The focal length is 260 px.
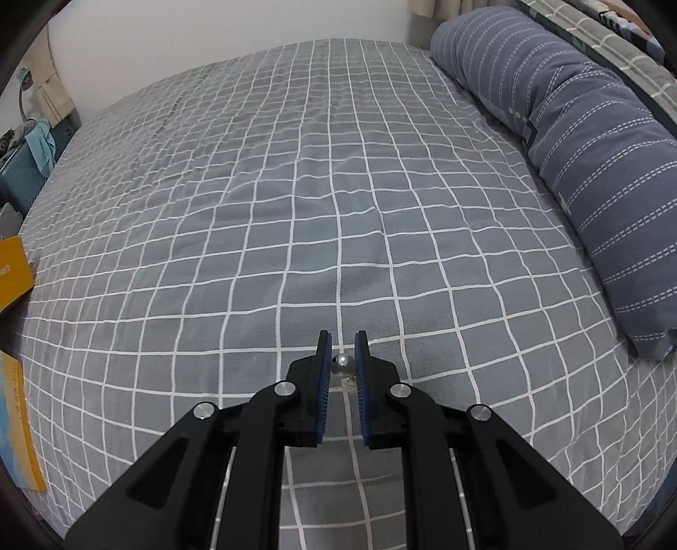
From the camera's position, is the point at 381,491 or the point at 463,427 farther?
the point at 381,491

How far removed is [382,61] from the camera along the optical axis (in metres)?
0.53

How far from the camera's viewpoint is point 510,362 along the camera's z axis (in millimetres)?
172

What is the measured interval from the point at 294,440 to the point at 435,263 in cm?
20.6

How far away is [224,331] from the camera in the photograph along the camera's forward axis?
19.9cm

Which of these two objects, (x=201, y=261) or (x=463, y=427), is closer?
(x=463, y=427)

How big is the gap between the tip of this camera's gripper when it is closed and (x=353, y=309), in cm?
8.2

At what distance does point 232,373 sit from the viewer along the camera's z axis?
180 millimetres

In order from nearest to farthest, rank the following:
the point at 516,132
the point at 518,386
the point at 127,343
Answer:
the point at 518,386
the point at 127,343
the point at 516,132

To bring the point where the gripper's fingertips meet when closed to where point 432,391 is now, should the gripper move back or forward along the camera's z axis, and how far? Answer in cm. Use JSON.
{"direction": "forward", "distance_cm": 4.1}

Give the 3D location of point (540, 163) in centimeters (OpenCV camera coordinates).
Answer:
(30.4, -17.5, 29.2)

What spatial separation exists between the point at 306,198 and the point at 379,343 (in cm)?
18.6

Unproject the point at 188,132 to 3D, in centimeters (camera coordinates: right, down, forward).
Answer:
(-32.6, -29.7, 40.9)

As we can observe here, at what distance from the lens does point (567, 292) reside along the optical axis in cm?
20.3

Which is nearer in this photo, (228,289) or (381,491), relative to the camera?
(381,491)

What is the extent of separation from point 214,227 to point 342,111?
31.7cm

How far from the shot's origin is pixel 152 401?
15.9 cm

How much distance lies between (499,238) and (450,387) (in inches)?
6.87

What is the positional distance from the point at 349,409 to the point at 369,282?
108 mm

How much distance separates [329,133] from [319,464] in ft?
1.38

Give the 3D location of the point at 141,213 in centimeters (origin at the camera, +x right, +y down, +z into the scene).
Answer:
(-30.2, -9.2, 29.2)

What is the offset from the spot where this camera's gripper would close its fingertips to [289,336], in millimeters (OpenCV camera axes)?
(-45, 12, 69)

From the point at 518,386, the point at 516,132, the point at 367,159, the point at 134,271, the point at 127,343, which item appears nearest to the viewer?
the point at 518,386

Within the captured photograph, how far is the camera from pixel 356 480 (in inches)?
5.47

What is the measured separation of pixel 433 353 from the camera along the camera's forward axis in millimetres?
187

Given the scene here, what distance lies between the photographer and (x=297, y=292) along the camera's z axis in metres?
0.22

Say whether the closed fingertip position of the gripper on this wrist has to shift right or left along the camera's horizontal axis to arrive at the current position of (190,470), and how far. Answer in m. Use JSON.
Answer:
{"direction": "left", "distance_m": 0.039}
